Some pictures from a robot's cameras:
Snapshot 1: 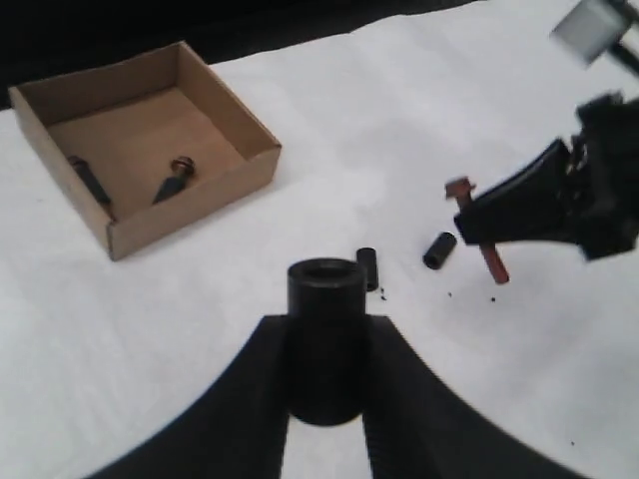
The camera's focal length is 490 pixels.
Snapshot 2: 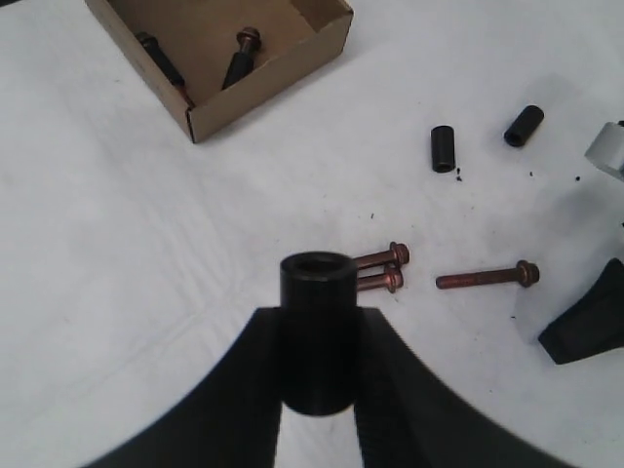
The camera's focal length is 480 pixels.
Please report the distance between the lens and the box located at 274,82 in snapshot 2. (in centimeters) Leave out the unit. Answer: 35.7
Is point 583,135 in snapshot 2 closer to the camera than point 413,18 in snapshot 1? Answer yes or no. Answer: yes
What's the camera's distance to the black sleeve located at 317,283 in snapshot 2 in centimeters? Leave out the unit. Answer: 10.2
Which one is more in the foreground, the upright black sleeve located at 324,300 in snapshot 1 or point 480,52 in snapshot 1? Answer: upright black sleeve located at 324,300 in snapshot 1
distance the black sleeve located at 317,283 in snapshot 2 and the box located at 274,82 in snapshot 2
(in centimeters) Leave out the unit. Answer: 28.0
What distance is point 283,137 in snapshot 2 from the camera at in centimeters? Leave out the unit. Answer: 36.5
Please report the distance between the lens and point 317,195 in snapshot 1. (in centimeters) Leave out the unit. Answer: 43.2
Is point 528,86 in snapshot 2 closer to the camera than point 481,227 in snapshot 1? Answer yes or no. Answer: no
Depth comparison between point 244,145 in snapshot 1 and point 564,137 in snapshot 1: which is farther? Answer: point 564,137 in snapshot 1
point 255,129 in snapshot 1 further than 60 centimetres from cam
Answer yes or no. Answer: no
